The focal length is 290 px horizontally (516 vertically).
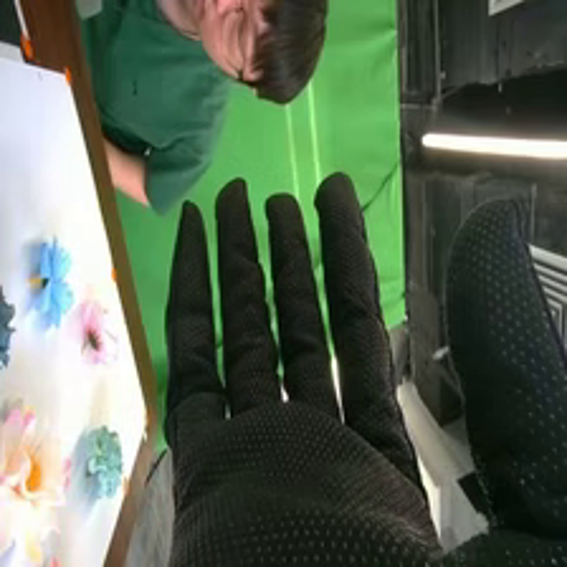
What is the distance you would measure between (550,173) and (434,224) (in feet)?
3.875

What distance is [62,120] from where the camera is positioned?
33.6cm

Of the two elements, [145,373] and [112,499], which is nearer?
[112,499]

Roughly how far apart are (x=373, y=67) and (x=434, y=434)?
2919mm

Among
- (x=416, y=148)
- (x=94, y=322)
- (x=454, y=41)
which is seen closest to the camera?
(x=94, y=322)

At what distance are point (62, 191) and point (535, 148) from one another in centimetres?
200.8

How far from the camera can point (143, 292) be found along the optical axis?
1.441 m

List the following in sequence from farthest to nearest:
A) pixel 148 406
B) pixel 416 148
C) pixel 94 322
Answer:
pixel 416 148 > pixel 148 406 > pixel 94 322

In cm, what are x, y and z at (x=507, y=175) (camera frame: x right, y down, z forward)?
(155.8, -41.9, 199.5)

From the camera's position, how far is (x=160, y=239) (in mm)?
1404

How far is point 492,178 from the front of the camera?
211.3cm

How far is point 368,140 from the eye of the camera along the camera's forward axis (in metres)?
1.511

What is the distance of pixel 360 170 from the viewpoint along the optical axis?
1537mm

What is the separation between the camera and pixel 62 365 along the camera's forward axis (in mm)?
281

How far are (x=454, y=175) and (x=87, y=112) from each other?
276.3 cm

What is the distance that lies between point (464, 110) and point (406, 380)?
7.569 ft

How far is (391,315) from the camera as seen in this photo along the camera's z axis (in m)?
1.687

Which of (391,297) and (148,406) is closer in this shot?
(148,406)

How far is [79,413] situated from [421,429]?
385.9 cm

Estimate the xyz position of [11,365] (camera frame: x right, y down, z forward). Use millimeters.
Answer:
(-220, 38, 227)

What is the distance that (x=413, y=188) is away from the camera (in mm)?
3100

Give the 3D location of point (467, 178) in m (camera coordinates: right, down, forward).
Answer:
(1.500, -0.483, 2.357)

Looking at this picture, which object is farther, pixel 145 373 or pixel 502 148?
pixel 502 148
